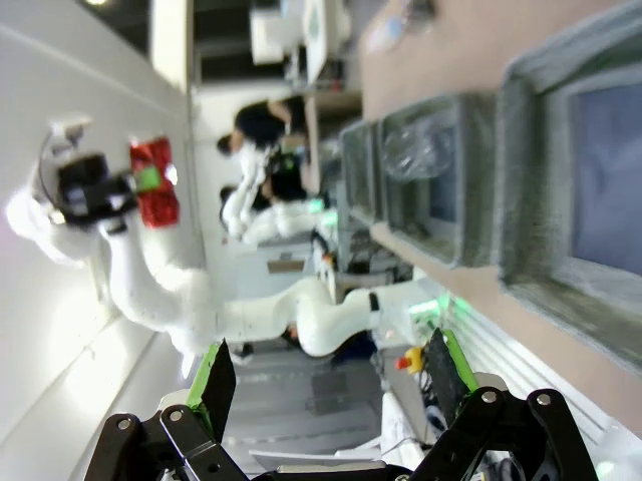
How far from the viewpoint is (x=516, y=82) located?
11.34 inches

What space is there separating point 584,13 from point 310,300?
2.757ft

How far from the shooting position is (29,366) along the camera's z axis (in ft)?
5.03

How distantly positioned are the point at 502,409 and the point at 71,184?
55.5 centimetres

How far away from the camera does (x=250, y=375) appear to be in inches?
187.52

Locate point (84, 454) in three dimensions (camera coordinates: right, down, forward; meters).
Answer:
(-1.579, 1.384, 1.834)

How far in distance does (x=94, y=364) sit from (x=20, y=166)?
1.50 meters

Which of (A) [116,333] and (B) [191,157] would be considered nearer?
(A) [116,333]

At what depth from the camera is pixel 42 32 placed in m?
1.63

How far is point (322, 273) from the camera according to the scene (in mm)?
2862

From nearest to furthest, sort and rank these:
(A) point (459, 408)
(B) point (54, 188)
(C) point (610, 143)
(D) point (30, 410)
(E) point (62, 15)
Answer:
(A) point (459, 408) < (C) point (610, 143) < (B) point (54, 188) < (D) point (30, 410) < (E) point (62, 15)

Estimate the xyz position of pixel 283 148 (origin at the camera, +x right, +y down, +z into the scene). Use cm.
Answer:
(-26.0, -74.4, 263.1)

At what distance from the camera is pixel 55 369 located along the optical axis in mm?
1791

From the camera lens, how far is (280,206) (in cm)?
266.1

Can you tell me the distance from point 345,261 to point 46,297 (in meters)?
1.99

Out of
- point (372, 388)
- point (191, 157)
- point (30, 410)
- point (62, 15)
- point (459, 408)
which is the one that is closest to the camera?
point (459, 408)

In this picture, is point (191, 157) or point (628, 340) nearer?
point (628, 340)

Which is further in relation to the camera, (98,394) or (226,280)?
(226,280)

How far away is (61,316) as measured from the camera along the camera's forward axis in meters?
1.97

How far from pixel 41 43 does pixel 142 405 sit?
3175 mm

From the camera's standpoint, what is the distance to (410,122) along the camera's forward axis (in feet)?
2.02

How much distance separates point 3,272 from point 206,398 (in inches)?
83.20

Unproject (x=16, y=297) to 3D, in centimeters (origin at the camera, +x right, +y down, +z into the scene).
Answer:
(-167.9, 26.4, 153.0)
